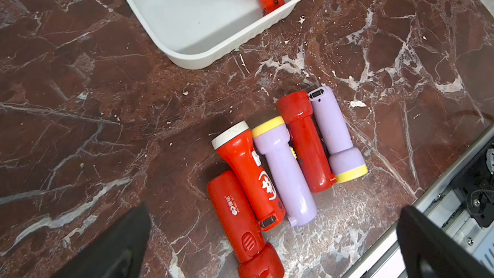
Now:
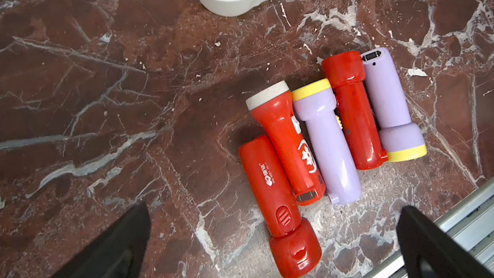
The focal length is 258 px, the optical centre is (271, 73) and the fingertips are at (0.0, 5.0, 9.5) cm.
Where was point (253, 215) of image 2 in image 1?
[223, 246]
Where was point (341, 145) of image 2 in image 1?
[296, 173]
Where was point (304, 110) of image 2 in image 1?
[263, 145]
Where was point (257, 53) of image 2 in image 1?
[221, 98]
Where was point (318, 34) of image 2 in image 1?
[273, 78]
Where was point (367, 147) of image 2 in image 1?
[318, 172]
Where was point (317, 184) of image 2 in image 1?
[277, 209]
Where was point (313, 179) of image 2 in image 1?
[273, 205]
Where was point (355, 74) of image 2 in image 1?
[303, 110]
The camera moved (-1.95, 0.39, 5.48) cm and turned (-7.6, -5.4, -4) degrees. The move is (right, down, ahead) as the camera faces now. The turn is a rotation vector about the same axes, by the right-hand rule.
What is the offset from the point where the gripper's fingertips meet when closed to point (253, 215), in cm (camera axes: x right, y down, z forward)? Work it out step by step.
Same point in image 1: (223, 246)
Lens distortion: small, but non-square pixels can throw off triangulation
Depth ≈ 27.5 cm
Right of the camera ≈ -1.9 cm
Down from the camera ≈ 14.1 cm
Offset = (right, down, depth) - fingertips = (-1.9, 14.1, 27.5) - (0.0, 5.0, 9.5) = (-1.9, 9.1, 18.0) cm
Is that point where the fingertips would close? no
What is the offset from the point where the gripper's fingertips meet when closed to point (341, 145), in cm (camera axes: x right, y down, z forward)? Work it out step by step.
Same point in image 1: (296, 173)
Lens distortion: small
Corrected for the turn = (296, 173) rotated by (7.6, 5.4, 4) degrees = (314, 139)
Disparity in x = 314 - 341 = -27 px
Pixels from centre = 314 - 271 = 43 px
Depth = (focal length · move right - pixels from centre · move ahead) / disparity = (258 · (-1.95) - 43 · 5.48) / (-27) = (-503.1 - 235.64) / (-27) = -738.74 / (-27) = 27.4 cm
Right of the camera ≈ 7.4 cm
Down from the camera ≈ 7.2 cm
Offset = (right, down, depth) - fingertips = (7.4, 7.2, 27.4) - (0.0, 5.0, 9.5) = (7.4, 2.2, 17.9) cm
Is that point where the fingertips would close? no
